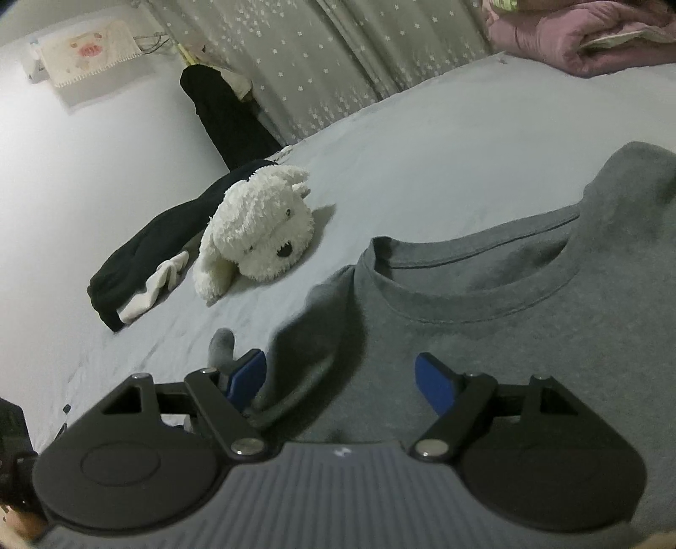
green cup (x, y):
No green cup in this image.
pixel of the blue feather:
Not visible.
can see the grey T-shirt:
Yes.
